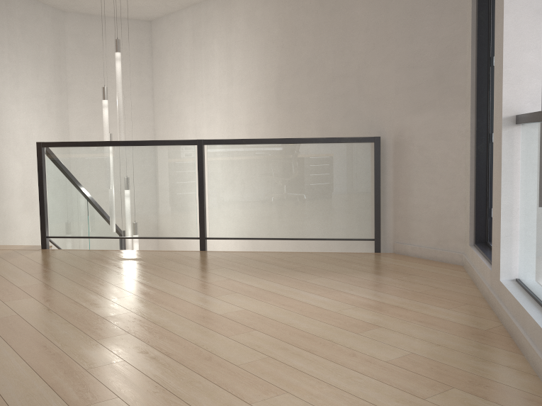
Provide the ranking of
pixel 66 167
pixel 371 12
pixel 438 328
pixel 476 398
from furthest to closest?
pixel 66 167, pixel 371 12, pixel 438 328, pixel 476 398

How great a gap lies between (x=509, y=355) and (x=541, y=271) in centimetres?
42

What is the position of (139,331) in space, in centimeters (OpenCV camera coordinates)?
(-69, 67, 330)

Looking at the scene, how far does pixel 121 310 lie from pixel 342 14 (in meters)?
3.45

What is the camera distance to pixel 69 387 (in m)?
2.57

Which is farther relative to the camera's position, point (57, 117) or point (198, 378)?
point (57, 117)

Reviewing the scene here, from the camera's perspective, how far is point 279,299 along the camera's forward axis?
12.8 ft

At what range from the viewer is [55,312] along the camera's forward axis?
371cm

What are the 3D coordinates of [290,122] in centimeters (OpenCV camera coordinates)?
(20, -83, 646)

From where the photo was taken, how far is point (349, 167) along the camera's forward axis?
5.42m

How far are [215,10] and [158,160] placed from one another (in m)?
2.66

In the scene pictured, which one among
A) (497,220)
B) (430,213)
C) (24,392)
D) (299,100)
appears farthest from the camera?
(299,100)

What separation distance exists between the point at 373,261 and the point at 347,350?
7.07 feet

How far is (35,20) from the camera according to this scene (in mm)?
7560

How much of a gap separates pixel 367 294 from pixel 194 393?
5.81ft

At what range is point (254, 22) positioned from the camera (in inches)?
270

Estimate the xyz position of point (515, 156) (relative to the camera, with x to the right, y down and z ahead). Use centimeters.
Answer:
(131, -25, 335)

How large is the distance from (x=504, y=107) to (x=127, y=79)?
648cm

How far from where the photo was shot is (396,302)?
3.77m

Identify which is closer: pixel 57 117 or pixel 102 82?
pixel 57 117

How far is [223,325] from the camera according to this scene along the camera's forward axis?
3.38 metres

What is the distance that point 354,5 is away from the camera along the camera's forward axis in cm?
558

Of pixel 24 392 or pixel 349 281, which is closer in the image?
pixel 24 392
